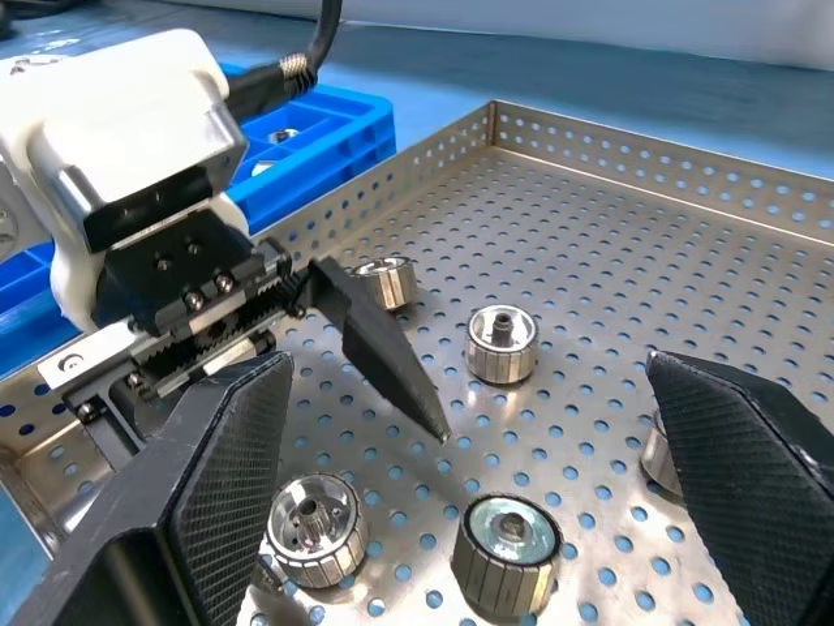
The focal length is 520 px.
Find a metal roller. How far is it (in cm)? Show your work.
Position in the image: (504, 560)
Edge pixels: (455, 544), (557, 567)
Size in the image = √((557 − 455)² + (567 − 544)²) = 105 px
Real size ≈ 3.4 cm
Depth = focal length × real size ÷ size in the image = 520 × 3.4 ÷ 105 = 16.8 cm
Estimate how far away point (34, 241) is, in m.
0.164
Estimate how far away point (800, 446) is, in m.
0.064
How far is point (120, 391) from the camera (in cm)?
14.4
